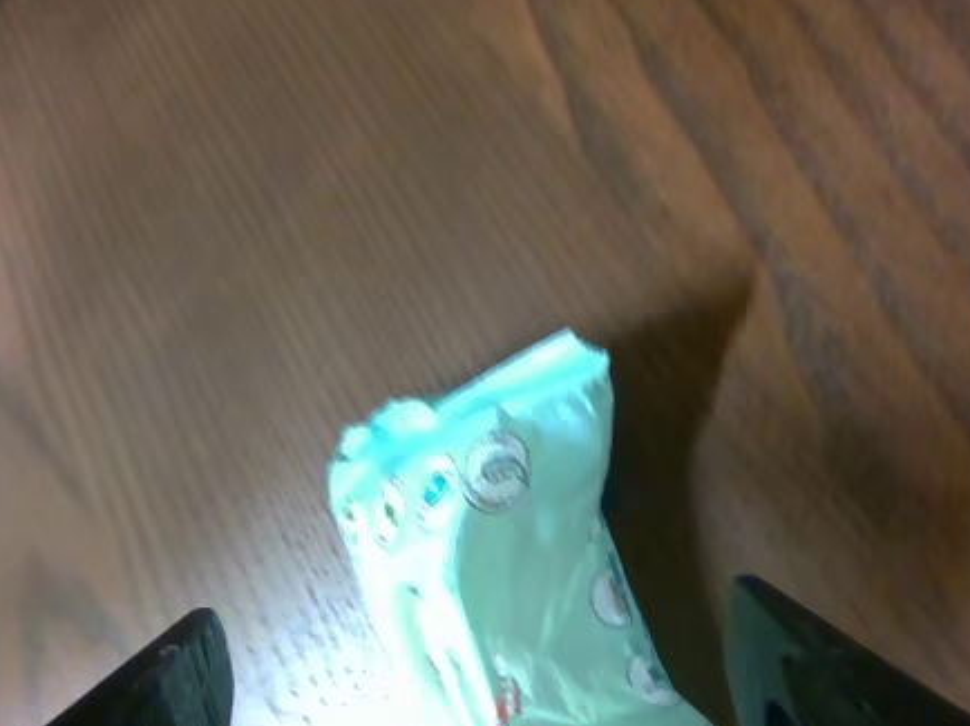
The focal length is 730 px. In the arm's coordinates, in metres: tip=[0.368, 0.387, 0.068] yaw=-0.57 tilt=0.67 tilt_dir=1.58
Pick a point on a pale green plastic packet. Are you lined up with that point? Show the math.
Pale green plastic packet: at (468, 474)
Going straight down, the gripper lands at: (491, 634)
Gap right in the picture ≈ -0.003 m
Gap up in the picture ≈ 0.024 m
Picture right, in the arm's axes = (cos(yaw), sin(yaw)) = (cos(-0.57), sin(-0.57)) = (0.842, -0.540)
Picture up, in the arm's axes = (-sin(yaw), cos(yaw)) = (0.540, 0.842)
Move = gap right × picture right + gap up × picture up = -0.003 × (0.842, -0.540) + 0.024 × (0.540, 0.842) = (0.010, 0.022) m
New position = tip + move = (0.368, 0.387) + (0.010, 0.022) = (0.378, 0.409) m
Distance to move = √(0.010² + 0.022²) = 0.024 m
Lined up (within 0.02 m)? 0.024 ≥ 0.02, so no
